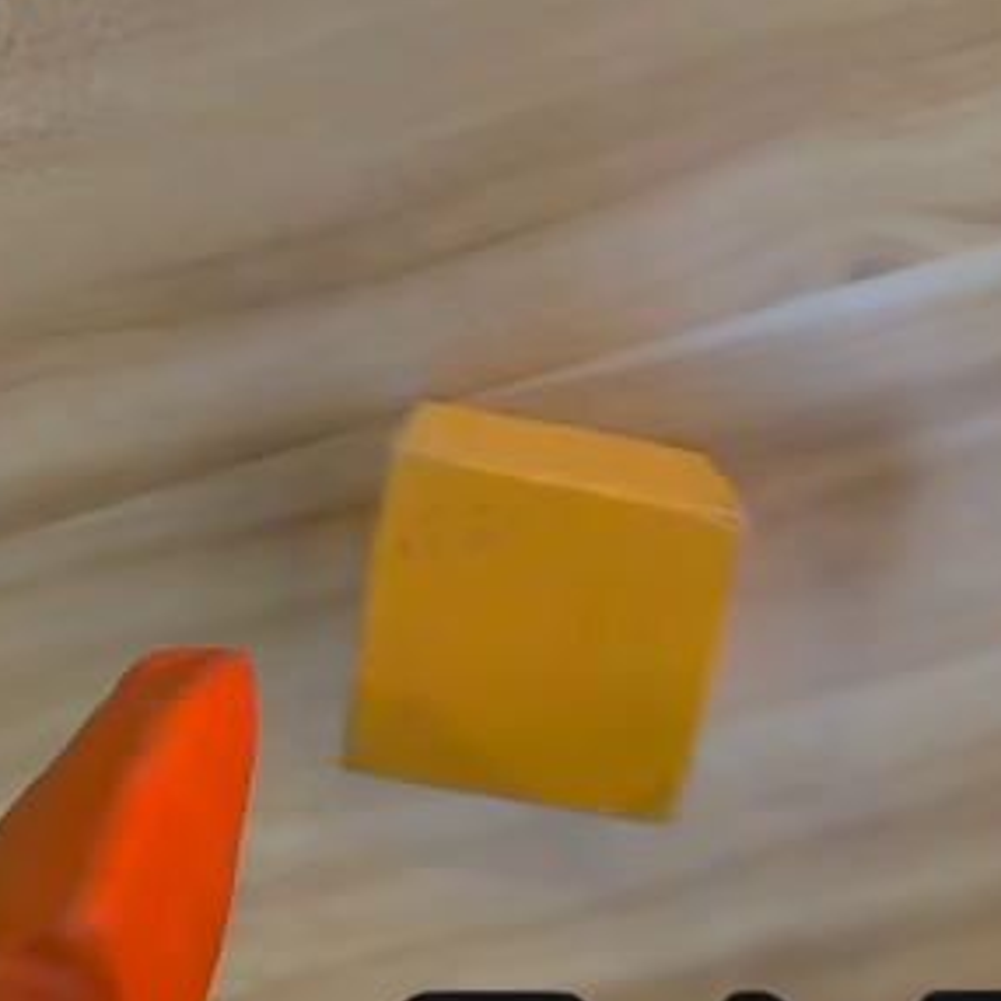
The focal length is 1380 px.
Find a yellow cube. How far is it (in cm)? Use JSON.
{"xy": [547, 586], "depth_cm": 15.3}
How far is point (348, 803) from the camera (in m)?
0.203
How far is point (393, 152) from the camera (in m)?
0.175
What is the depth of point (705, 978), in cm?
21.4
